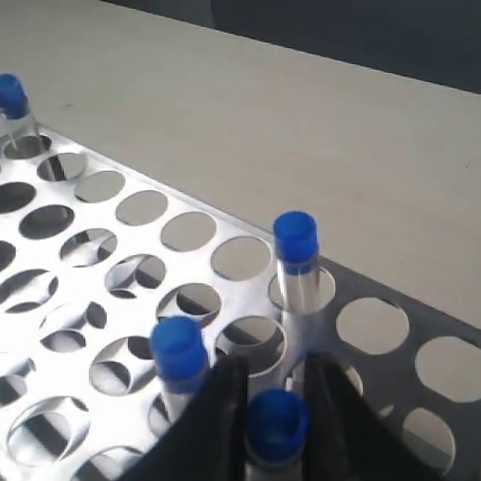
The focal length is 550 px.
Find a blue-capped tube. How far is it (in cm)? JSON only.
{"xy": [177, 342], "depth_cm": 12.0}
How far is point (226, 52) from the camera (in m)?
0.543
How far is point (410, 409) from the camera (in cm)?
14.3
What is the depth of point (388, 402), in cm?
14.5
